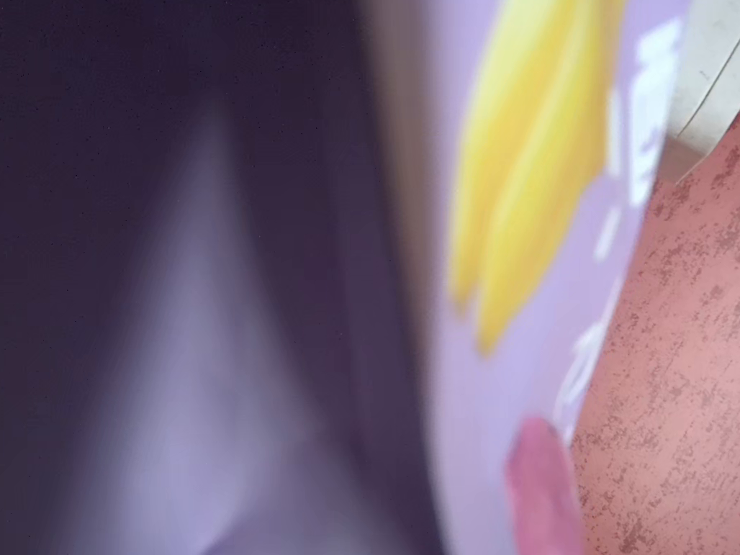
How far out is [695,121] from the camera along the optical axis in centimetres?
28.4

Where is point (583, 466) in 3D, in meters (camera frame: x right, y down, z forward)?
(0.269, 0.220, 0.580)

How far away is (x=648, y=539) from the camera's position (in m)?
0.564

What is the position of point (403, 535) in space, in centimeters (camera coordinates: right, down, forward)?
(0.6, 4.2, 8.3)

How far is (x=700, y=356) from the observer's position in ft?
1.760

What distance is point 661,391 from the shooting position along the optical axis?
0.550 metres

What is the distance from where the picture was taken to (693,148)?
0.968ft

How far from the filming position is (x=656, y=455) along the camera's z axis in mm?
556

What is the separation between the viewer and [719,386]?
53.3 cm

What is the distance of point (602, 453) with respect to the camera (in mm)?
571

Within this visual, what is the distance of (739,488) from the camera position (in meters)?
0.533
